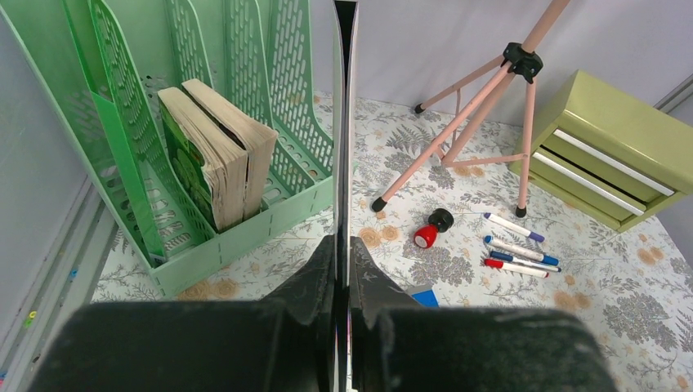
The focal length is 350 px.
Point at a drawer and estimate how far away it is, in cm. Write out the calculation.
Position in the image: (571, 179)
Edges: (580, 198), (593, 175)
Apparent size = sqrt((593 - 580)^2 + (198 - 175)^2) = 26 px
True size ≈ 5.7 cm
Depth = focal length * true size / apparent size = 350 * 5.7 / 26 = 76.7 cm
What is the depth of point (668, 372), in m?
0.585
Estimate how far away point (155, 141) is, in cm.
44.8
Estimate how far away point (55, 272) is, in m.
0.464
